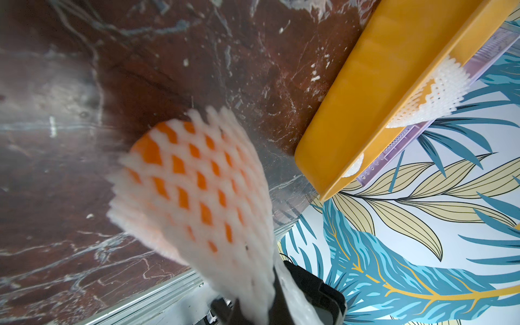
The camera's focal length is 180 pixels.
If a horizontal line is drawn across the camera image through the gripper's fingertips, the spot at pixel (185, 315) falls below it.
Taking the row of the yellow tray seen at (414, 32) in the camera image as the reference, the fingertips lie below it.
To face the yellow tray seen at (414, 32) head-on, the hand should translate 4.2 inches to the right and 4.2 inches up.
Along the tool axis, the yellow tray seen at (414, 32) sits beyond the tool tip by 3.5 inches.
